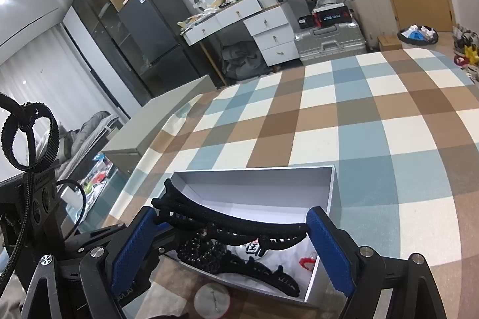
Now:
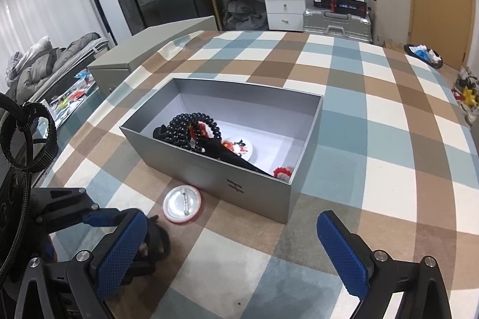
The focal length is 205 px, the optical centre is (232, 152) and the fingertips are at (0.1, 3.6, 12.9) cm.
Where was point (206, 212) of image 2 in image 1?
[237, 308]
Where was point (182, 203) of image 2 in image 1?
[212, 301]
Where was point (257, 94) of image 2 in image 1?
[265, 177]
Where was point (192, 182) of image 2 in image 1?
[218, 281]
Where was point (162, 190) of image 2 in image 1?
[191, 288]
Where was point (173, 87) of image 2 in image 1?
[179, 180]
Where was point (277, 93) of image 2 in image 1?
[286, 172]
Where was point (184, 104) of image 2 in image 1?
[195, 192]
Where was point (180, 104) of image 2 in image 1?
[191, 193]
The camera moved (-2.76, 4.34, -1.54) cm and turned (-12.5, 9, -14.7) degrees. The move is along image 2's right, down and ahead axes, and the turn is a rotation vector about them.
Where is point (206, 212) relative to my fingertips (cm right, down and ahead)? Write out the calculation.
In image 1: (237, 308)
Lens distortion: too large to triangulate
Depth ~ 18.2 cm
Right of the camera ~ -2.4 cm
Down from the camera ~ 5.5 cm
From the fingertips = (right, down, depth) - fingertips = (-2.4, 5.5, 18.2) - (0.1, 3.6, 12.9) = (-2.5, 1.9, 5.3) cm
Would closing now pinch that exact spot? no
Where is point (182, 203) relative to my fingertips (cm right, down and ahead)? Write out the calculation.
In image 1: (212, 301)
Lens distortion: too large to triangulate
Depth ~ 19.0 cm
Right of the camera ~ -4.9 cm
Down from the camera ~ 4.9 cm
From the fingertips = (right, down, depth) - fingertips = (-4.9, 4.9, 19.0) - (0.1, 3.6, 12.9) = (-5.0, 1.3, 6.1) cm
Would closing now pinch that exact spot? no
